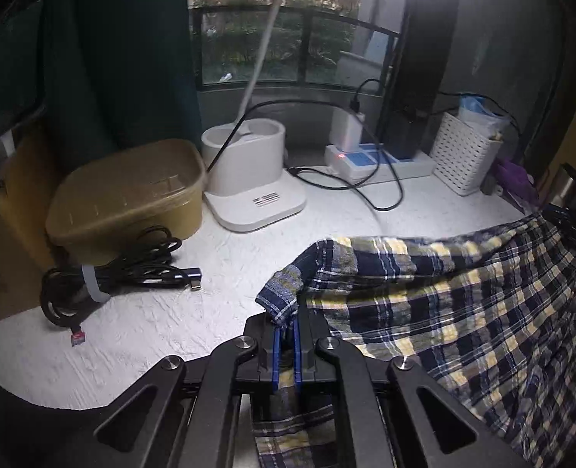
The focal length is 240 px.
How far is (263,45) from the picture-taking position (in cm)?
15.3

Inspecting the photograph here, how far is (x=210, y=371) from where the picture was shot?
6.2 centimetres

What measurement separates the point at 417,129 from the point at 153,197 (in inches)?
13.60

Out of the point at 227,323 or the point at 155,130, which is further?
the point at 155,130

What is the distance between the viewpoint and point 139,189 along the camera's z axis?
174 mm

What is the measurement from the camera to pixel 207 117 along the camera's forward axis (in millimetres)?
227

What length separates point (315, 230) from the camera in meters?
0.24

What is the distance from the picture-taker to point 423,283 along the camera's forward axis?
0.14 metres

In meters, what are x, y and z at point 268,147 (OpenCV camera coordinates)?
(-0.020, -0.089, 0.234)

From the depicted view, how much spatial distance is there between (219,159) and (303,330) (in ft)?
0.60

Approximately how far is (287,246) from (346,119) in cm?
19.1

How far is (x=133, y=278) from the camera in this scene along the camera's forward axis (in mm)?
166

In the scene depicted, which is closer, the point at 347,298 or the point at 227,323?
the point at 347,298

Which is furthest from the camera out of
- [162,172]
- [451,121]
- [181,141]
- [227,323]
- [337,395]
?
[451,121]

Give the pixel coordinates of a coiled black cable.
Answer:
[111,277]

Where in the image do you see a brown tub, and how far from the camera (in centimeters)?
[129,196], 16.7 centimeters

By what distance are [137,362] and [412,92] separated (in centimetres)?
49.4

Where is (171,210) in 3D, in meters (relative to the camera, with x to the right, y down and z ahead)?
(-0.096, -0.020, 0.179)

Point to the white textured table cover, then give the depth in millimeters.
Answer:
(165, 328), 154 millimeters

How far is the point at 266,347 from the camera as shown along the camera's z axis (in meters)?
0.08
